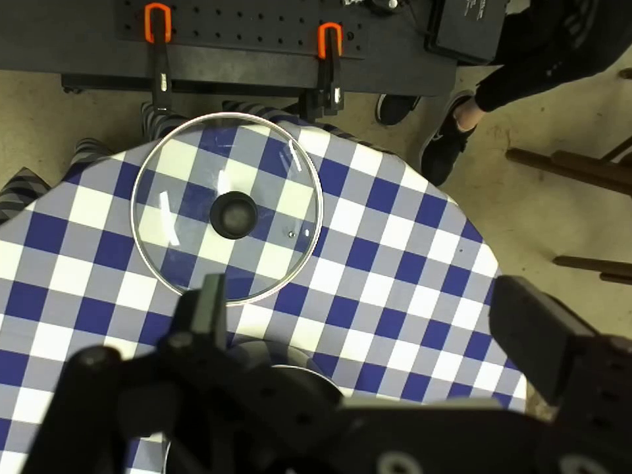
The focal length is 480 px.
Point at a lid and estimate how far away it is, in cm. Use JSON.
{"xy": [226, 199], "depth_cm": 59.6}
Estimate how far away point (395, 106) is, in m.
1.424
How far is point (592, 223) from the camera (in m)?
1.764
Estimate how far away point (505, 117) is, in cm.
160.2
